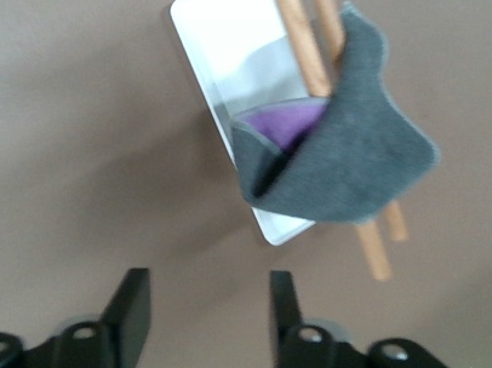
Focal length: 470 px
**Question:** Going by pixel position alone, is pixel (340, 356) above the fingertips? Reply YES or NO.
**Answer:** NO

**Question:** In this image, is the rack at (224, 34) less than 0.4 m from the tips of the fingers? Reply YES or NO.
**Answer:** YES

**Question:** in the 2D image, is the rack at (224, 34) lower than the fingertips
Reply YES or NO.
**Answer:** NO

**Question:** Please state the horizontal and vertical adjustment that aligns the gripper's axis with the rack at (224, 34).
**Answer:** left by 0.002 m, then up by 0.127 m

